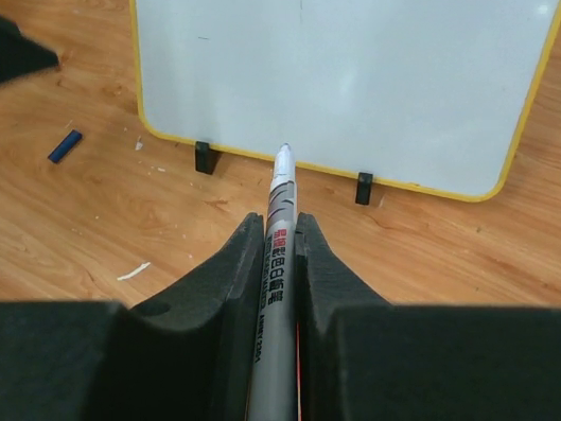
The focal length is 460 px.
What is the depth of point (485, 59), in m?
0.353
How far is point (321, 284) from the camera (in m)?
0.087
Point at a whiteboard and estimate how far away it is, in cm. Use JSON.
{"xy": [343, 33], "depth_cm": 36.7}
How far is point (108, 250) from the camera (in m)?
0.439
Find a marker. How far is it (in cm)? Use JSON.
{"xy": [272, 391], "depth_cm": 8.4}
